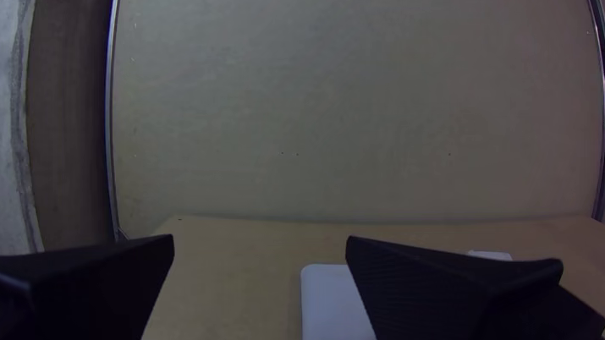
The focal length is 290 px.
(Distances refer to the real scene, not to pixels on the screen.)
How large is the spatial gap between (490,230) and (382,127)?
12.96 inches

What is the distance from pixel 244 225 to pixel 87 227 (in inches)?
14.95

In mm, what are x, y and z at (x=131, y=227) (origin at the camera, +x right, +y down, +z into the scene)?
(-398, 140, 596)

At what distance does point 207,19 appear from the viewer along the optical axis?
1.700 ft

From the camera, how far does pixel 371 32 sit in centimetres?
53.6

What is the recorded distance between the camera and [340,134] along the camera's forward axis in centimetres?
57.1

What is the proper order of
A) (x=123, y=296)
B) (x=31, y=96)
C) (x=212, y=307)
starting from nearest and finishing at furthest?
1. (x=123, y=296)
2. (x=212, y=307)
3. (x=31, y=96)

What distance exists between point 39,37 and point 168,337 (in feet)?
1.839

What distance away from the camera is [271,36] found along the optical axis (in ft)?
1.744

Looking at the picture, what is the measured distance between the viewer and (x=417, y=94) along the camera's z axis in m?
0.559

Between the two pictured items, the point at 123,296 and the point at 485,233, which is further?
the point at 485,233

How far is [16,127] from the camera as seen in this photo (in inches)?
12.86

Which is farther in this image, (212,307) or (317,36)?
(317,36)

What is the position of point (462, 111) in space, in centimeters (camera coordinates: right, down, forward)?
(35.6, -12.6, 56.6)

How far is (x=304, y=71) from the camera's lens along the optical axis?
54.7cm

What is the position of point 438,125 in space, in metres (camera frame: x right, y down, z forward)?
(0.292, -0.092, 0.571)

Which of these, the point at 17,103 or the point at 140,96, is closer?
the point at 17,103

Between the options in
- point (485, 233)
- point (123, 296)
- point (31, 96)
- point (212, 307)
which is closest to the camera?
point (123, 296)

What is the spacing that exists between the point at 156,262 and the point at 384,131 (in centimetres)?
54.5

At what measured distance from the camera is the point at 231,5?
0.515 metres

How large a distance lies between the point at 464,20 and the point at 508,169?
1.188ft

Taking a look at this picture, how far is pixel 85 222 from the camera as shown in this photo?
0.522m

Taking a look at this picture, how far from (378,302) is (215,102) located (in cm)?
53.7
